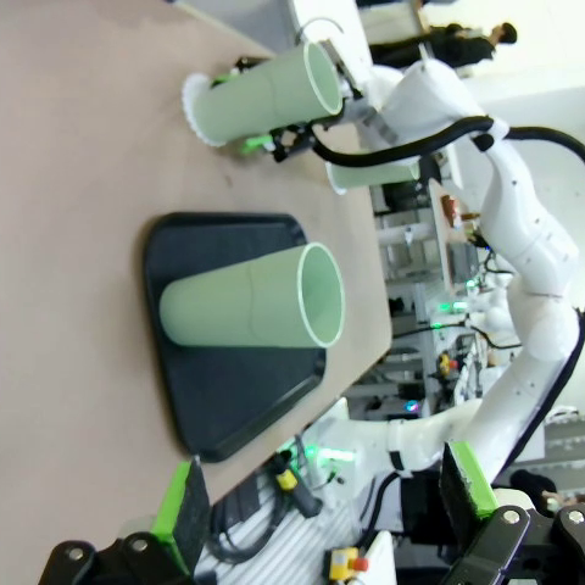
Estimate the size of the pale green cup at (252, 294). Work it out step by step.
Physical size ≈ 17.4 cm
Endpoints: (161, 294), (344, 294)
Apparent size = 344 - 161 = 183 px
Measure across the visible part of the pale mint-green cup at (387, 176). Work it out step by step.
Physical size ≈ 17.6 cm
Endpoints: (330, 178), (420, 176)
Apparent size = sqrt((420 - 330)^2 + (178 - 176)^2) = 90 px
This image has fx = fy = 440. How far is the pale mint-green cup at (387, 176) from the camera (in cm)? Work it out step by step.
Depth = focal length * physical size / apparent size = 440 * 17.6 / 90 = 86.0 cm
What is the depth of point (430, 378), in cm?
217.8
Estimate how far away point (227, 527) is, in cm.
64.6
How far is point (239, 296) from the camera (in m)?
0.357
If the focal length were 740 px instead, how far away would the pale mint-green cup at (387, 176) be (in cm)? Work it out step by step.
Depth = focal length * physical size / apparent size = 740 * 17.6 / 90 = 144.7 cm
